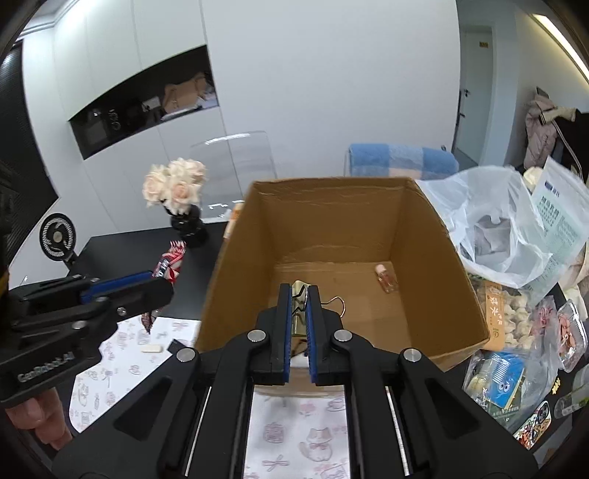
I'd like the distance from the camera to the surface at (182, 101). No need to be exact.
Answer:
124 cm.
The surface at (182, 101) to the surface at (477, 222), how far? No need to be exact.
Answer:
172 cm.
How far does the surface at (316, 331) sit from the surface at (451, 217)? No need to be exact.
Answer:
56 cm.
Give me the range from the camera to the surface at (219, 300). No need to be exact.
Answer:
23 cm.
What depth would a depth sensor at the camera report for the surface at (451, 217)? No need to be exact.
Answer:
47 cm.
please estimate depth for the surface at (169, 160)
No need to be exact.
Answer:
122 cm.
